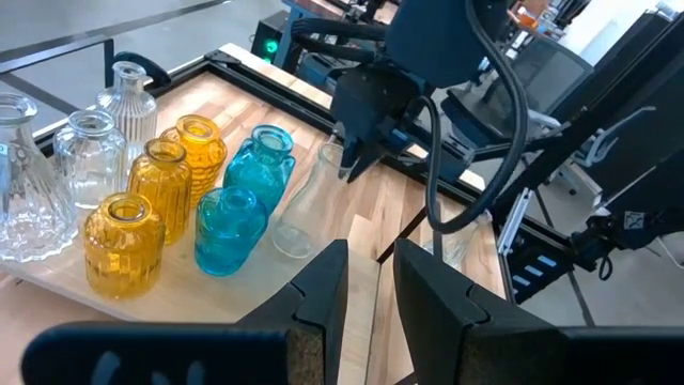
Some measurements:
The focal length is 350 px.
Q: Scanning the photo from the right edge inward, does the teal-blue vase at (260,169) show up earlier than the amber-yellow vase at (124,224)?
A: Yes.
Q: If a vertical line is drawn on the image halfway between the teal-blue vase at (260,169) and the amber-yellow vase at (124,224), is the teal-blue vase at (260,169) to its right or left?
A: Right.
